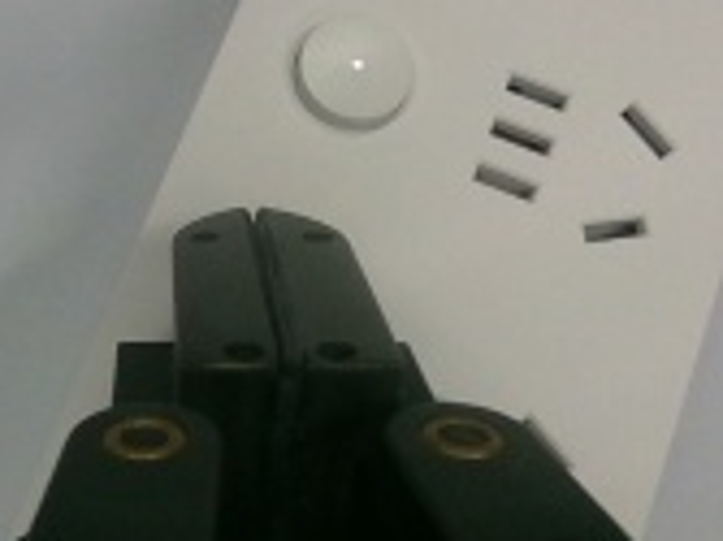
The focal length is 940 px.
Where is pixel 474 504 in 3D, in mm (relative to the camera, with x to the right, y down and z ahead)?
(8, 17, 70)

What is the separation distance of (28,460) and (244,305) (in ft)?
0.201

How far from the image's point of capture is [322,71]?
0.394 ft

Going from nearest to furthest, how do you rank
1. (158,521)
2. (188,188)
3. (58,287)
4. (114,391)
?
(158,521) < (114,391) < (188,188) < (58,287)

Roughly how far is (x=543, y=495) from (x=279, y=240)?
0.129 feet

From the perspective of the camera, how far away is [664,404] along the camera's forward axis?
0.118m

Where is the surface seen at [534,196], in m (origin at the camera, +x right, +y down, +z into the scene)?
(0.021, -0.009, 0.122)

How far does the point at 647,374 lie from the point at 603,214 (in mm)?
20

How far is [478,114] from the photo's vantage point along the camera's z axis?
0.124 meters

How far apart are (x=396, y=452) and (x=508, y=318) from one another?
0.045m

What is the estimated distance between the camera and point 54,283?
0.449 feet

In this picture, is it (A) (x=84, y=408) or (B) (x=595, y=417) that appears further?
(B) (x=595, y=417)

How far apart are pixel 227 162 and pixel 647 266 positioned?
0.053 m

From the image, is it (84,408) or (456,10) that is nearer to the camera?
(84,408)

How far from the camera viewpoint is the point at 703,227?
0.412ft

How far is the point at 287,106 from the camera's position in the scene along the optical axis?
11.9 cm

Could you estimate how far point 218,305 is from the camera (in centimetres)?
8.7

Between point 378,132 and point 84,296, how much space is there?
0.051 meters

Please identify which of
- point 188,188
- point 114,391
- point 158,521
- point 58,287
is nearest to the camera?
point 158,521

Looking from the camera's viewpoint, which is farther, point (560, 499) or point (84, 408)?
point (84, 408)

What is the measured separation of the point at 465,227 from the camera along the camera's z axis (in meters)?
0.119

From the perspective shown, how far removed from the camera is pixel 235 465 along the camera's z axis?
0.265 ft

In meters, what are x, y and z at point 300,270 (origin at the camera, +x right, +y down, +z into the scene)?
(-0.006, 0.000, 0.093)
